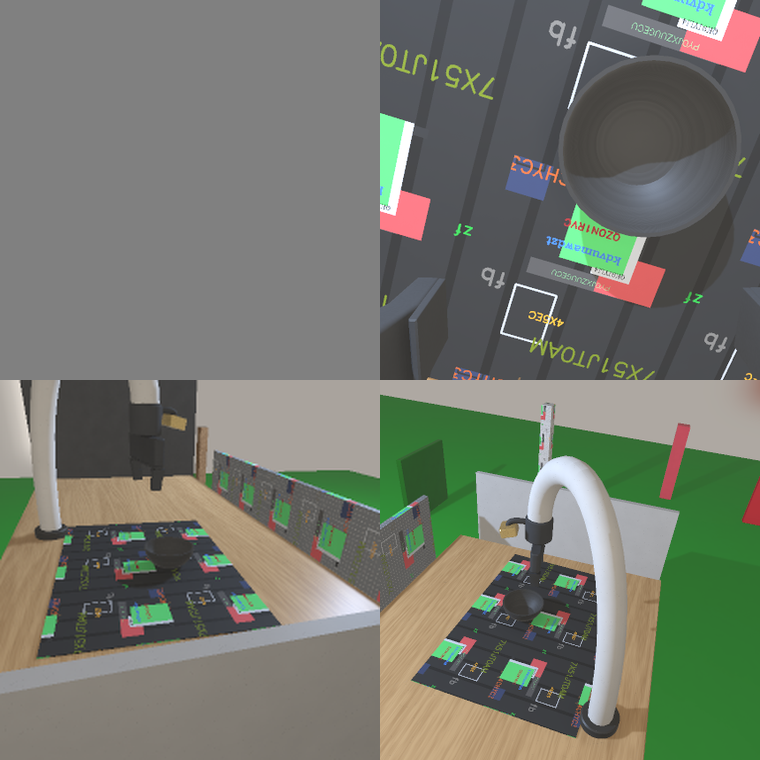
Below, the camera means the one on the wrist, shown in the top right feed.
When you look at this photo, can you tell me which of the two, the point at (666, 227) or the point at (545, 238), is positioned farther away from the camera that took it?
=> The point at (545, 238).
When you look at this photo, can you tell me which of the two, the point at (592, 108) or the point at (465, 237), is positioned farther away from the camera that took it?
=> The point at (465, 237).
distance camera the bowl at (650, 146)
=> 296 mm.
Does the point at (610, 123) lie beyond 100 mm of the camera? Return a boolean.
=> True
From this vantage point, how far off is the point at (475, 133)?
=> 300 mm.
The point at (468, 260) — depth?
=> 324 mm.
